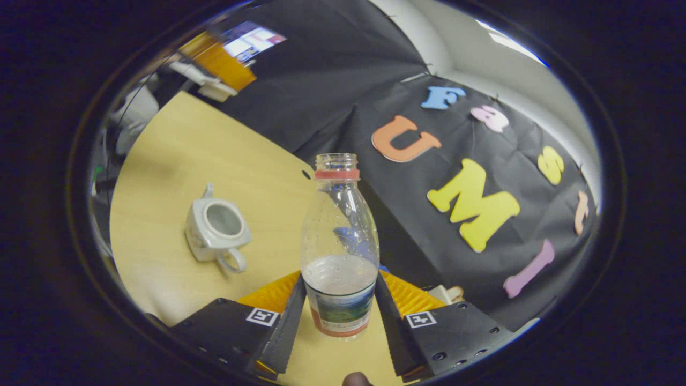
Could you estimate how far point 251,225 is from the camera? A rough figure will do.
26 centimetres.
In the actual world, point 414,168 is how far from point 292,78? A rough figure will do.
105 centimetres.
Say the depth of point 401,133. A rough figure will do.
87 centimetres.
